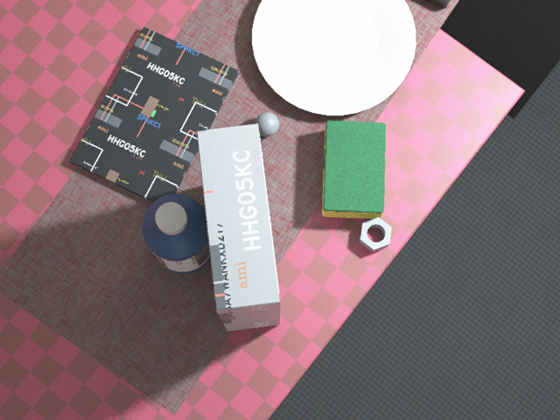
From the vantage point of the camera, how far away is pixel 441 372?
1.97m

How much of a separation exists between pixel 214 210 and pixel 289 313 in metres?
0.23

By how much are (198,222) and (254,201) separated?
0.11 m

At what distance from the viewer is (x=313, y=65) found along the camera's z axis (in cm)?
112.8

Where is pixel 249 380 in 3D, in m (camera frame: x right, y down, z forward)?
(-0.033, 0.184, 1.056)

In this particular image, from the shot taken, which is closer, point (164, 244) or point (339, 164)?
point (164, 244)

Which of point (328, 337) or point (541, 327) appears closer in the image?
point (328, 337)

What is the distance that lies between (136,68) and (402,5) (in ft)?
1.03

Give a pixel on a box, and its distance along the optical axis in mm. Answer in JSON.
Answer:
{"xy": [239, 227], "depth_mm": 884}

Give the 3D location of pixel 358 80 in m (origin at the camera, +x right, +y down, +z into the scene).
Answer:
(0.090, -0.148, 1.123)

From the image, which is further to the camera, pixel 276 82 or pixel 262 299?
pixel 276 82

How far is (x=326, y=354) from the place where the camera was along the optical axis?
1.98 metres

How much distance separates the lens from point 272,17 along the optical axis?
3.708 ft

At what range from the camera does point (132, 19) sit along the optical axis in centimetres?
114.4

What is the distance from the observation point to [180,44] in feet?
3.70

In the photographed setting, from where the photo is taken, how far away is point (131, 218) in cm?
109.3

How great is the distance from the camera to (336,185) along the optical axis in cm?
106.4

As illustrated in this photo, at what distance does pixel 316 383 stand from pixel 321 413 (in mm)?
59

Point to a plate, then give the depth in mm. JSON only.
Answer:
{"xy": [333, 51], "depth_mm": 1132}
